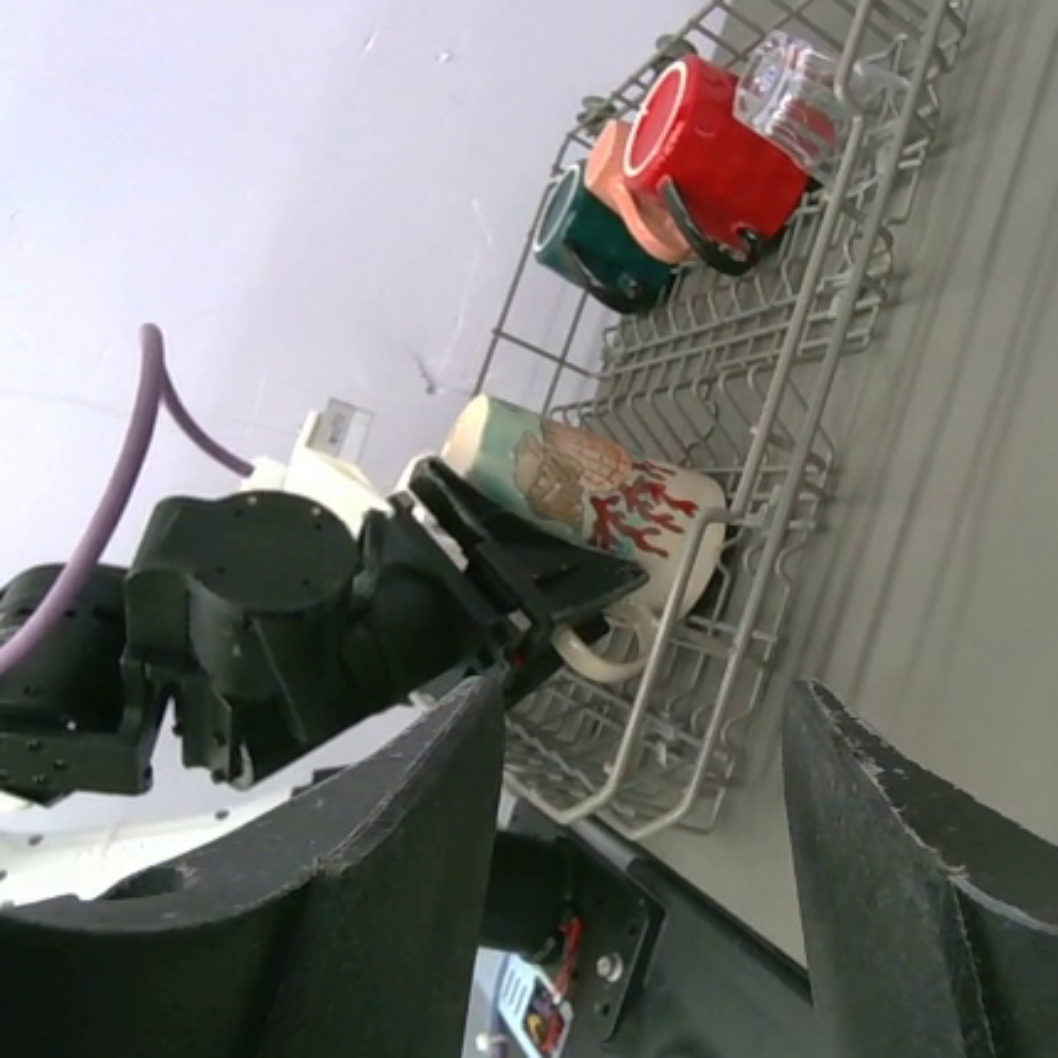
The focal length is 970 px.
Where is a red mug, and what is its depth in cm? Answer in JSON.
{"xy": [728, 188], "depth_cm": 54.8}
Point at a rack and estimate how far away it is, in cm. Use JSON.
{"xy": [711, 381], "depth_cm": 60.3}
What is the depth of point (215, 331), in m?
0.716
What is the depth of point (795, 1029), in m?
0.368
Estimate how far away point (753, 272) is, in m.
0.597
